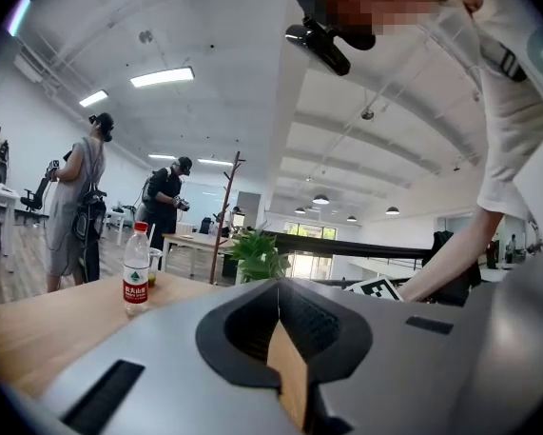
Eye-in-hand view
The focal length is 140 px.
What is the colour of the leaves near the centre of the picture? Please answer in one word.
Green
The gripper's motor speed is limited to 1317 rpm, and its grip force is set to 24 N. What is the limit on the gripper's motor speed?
1317 rpm
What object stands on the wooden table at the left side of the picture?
It is a plastic bottle with a red label.
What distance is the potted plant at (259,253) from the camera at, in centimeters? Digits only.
42
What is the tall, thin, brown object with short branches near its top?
A wooden coat stand
